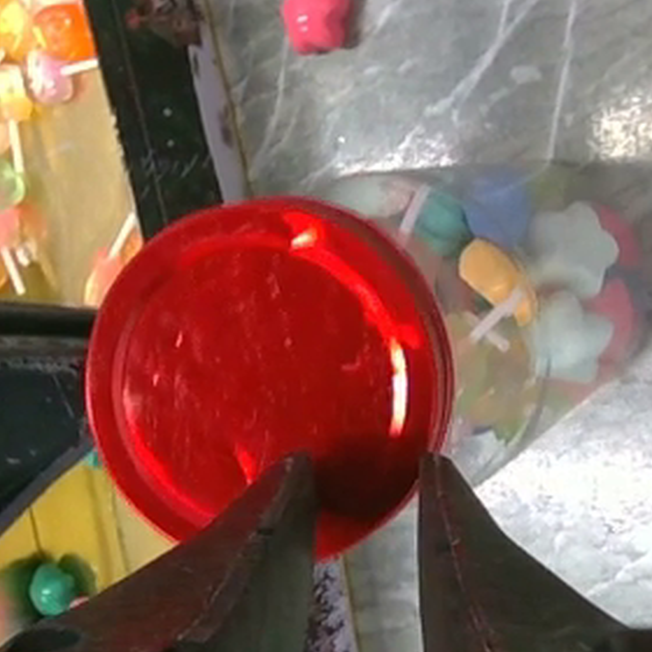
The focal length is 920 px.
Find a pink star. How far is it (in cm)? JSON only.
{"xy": [317, 8], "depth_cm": 28.0}
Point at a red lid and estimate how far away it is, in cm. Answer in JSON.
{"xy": [271, 331], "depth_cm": 15.3}
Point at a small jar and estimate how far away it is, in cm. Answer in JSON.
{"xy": [394, 320], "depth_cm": 14.8}
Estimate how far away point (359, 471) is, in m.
0.150
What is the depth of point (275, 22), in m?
0.301
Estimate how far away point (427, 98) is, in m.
0.280
